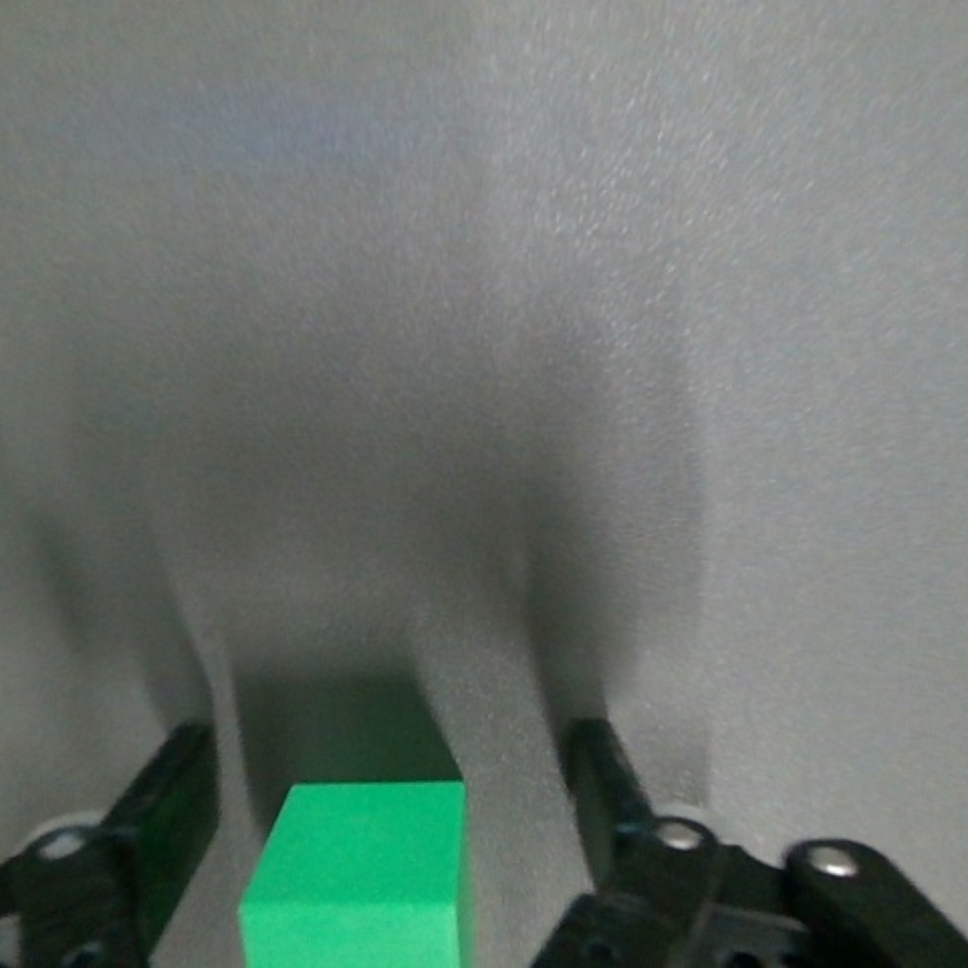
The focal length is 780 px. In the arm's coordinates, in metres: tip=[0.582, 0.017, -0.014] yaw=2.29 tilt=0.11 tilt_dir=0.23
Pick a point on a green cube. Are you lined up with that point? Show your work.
Green cube: at (355, 874)
Spot straight below the gripper: (396, 788)
Offset right in the picture ≈ -0.002 m
Offset up in the picture ≈ 0.007 m, after correcting for the viewing angle (in raw pixels, the point is below the landing spot)
Picture right, in the arm's axes = (cos(yaw), sin(yaw)) = (cos(2.29), sin(2.29)) = (-0.659, 0.752)
Picture up, in the arm's axes = (-sin(yaw), cos(yaw)) = (-0.752, -0.659)
Move = offset right × picture right + offset up × picture up = -0.002 × (-0.659, 0.752) + 0.007 × (-0.752, -0.659) = (-0.004, -0.006) m
Target = tip + move = (0.582, 0.017) + (-0.004, -0.006) = (0.578, 0.011) m
Distance to move = √((-0.004)² + (-0.006)²) = 0.007 m
Lined up (within 0.02 m)? 0.007 < 0.02, so yes
